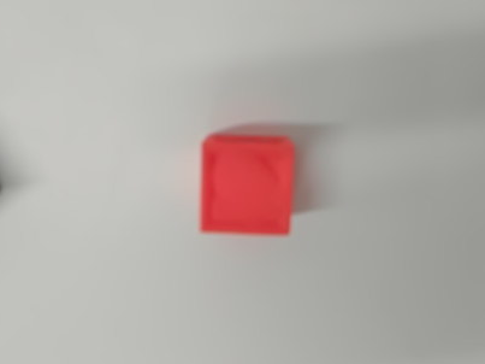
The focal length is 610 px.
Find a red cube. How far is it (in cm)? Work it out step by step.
Position in the image: (247, 169)
Edges: (202, 182), (291, 186)
Size in pixels = √((291 - 202)² + (186 - 182)²) = 89 px
Real size ≈ 5.2 cm
Depth = focal length × real size / size in pixels = 610 × 5.2 / 89 = 35.6 cm
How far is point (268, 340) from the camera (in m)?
0.440
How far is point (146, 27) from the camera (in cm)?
38.2
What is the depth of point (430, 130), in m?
0.397
